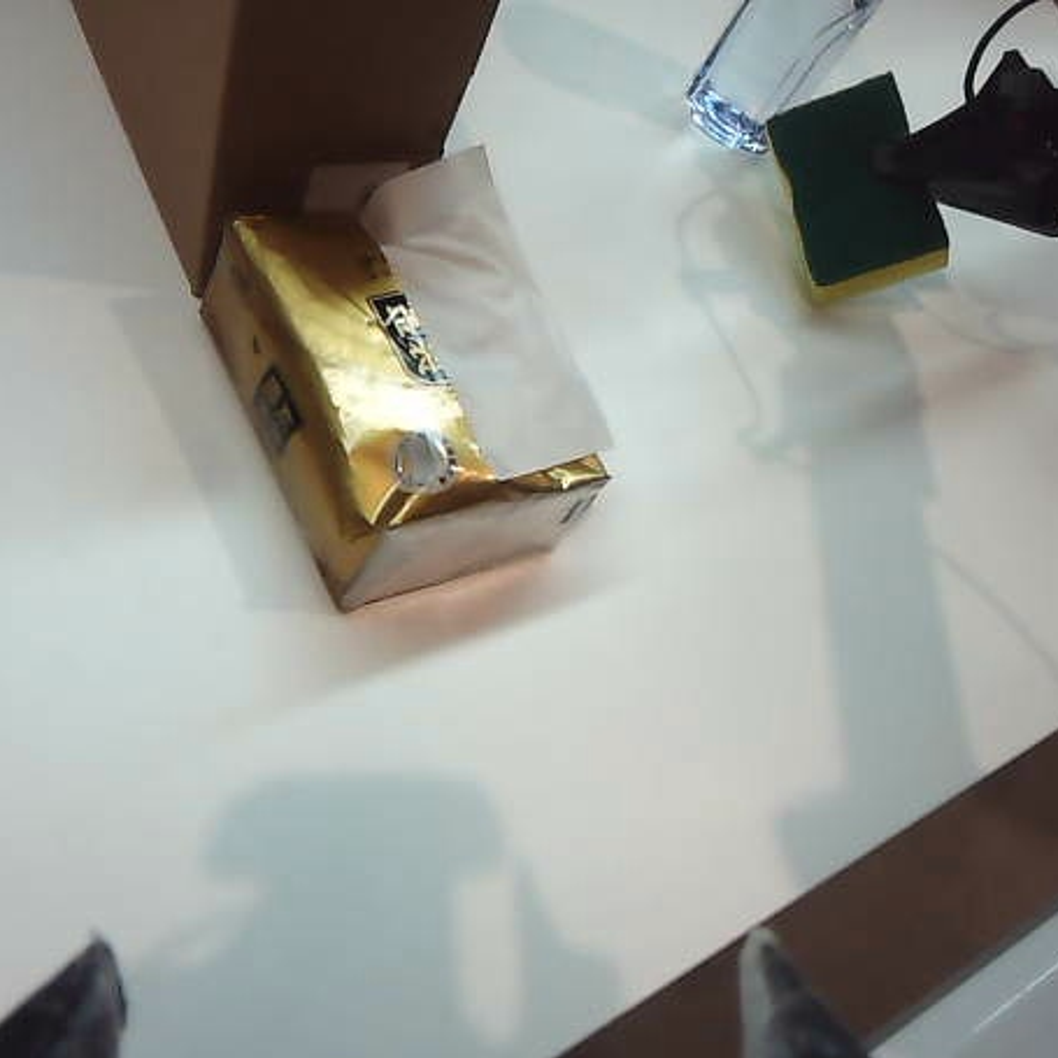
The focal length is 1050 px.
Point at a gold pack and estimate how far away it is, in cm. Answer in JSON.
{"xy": [403, 408], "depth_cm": 35.7}
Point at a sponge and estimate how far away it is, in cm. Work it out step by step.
Location: (854, 187)
Edges: (825, 97), (885, 285)
Span in the image = √((885 - 825)² + (285 - 97)²) = 197 px
Actual span ≈ 10.1 cm
Distance = focal length × actual span / span in the image = 1050 × 10.1 / 197 = 53.8 cm
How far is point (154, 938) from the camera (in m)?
0.310
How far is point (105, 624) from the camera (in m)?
0.346
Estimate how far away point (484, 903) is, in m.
0.354
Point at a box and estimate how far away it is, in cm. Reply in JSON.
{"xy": [282, 94], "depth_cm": 34.5}
